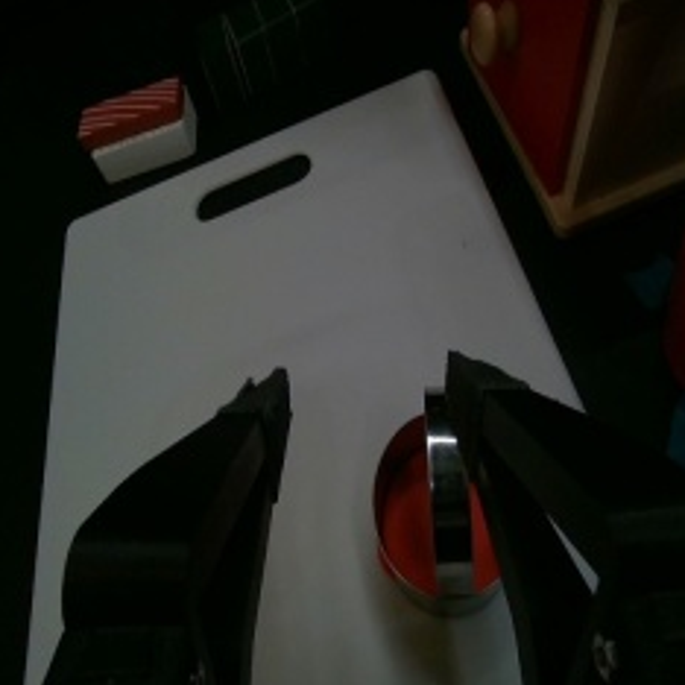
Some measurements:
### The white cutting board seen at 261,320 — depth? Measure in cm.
Somewhere near 26.5 centimeters.

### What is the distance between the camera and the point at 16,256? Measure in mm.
It's about 321 millimeters away.

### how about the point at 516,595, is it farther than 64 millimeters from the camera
yes

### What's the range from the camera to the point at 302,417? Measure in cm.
Depth: 23.9 centimeters.

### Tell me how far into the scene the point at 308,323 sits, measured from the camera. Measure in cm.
I'd say 25.9 centimeters.

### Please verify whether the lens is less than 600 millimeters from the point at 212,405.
yes

